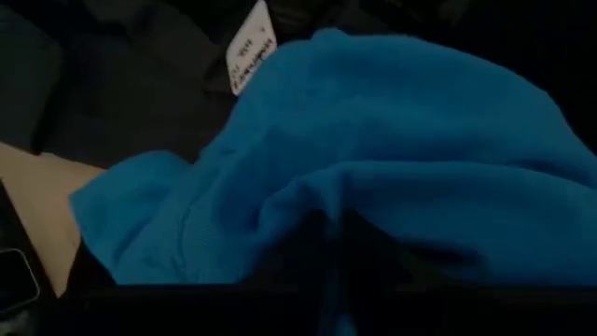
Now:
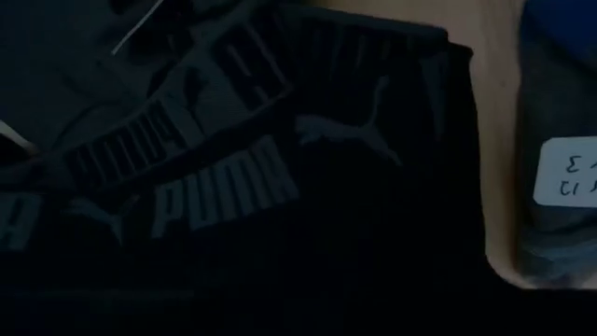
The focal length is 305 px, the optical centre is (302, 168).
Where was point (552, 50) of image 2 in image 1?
out of view
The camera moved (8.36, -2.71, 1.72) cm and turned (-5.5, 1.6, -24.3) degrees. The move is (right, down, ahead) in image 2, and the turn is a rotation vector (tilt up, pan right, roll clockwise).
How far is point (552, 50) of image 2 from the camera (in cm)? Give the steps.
Match in image 1: out of view, so can't triangulate
Depth by eye ~ 15.1 cm
